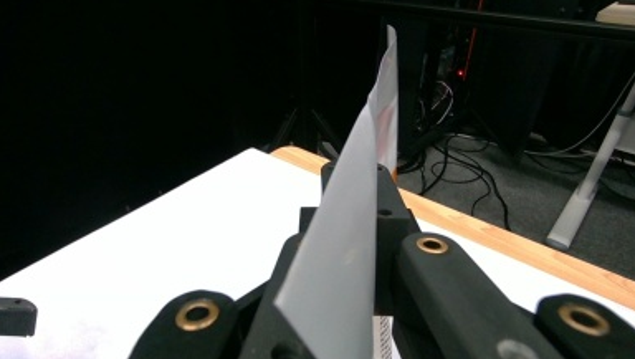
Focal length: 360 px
The z-distance from the camera to point (35, 301) is 330 mm.
Going straight from point (528, 186) to point (521, 42) covers 607 mm.
Of the pair point (460, 232) and point (528, 186), the one farther out is point (528, 186).
From the camera's viewpoint, the closer of point (521, 42) and point (169, 166) is point (169, 166).
Point (410, 171) is at a depth of 1674 mm.
Point (444, 263) is at a depth of 67 mm.
